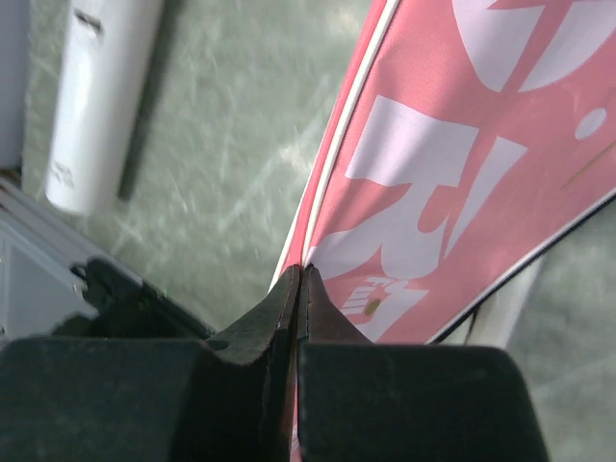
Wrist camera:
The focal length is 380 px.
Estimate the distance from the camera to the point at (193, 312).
43.1 cm

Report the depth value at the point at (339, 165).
12.6 cm

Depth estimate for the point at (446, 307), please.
23.9 cm

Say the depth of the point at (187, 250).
41.0 cm

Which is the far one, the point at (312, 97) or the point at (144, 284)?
The point at (144, 284)

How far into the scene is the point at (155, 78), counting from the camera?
36.8 cm

